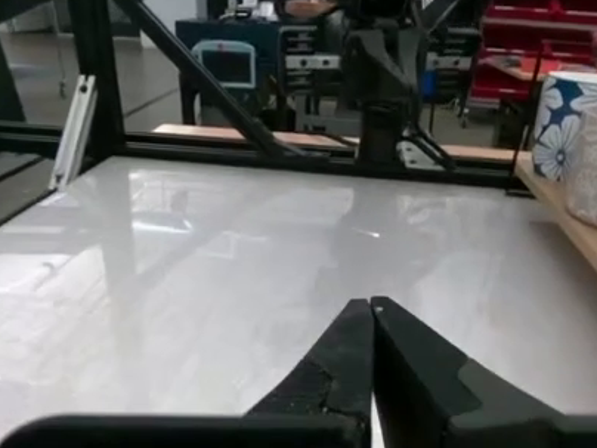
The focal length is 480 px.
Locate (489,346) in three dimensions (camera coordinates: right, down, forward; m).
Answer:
(0.132, 0.085, 0.321)

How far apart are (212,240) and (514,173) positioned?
15.11 inches

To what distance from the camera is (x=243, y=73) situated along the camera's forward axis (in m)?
2.469

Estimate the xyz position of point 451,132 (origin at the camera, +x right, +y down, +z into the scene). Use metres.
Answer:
(1.034, -0.616, 3.189)

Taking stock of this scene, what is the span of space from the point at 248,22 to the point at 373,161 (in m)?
2.058

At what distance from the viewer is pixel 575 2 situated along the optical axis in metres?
3.257

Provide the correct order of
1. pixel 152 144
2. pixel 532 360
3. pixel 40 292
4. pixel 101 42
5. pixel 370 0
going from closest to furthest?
1. pixel 532 360
2. pixel 40 292
3. pixel 370 0
4. pixel 101 42
5. pixel 152 144

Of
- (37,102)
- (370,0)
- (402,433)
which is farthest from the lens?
(37,102)

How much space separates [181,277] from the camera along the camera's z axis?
385mm

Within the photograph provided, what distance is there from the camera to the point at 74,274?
0.382m

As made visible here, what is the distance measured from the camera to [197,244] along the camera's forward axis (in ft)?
1.423

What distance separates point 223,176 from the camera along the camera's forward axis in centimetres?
58.9

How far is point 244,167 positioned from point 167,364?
1.180 feet

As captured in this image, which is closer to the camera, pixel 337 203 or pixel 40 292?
pixel 40 292

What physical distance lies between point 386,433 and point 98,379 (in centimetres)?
24.3

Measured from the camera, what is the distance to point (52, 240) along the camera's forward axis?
432 mm

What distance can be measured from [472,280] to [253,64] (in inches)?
88.23

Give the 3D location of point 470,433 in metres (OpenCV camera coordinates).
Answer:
(0.019, 0.023, 0.050)

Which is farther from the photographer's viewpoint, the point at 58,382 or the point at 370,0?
the point at 370,0

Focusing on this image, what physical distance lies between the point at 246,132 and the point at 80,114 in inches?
7.71

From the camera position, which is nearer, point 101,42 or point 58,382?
point 58,382

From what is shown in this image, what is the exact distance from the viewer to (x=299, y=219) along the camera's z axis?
489mm

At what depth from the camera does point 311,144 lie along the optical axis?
0.675 meters
